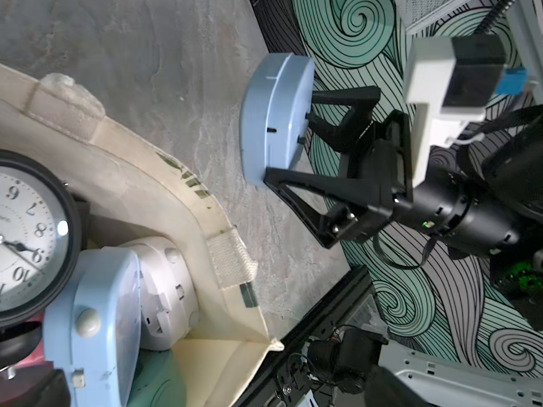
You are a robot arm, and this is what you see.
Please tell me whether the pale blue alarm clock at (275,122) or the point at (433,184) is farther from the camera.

The point at (433,184) sits farther back.

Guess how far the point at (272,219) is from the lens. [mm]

Estimated at 636 millimeters.

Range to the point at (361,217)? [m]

About 0.239 meters.

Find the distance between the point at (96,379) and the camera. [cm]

Roughly 16.0 centimeters.

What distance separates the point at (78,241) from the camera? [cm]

16.5 centimeters.

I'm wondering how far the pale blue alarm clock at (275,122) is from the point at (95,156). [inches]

Straight line: 5.1 inches.

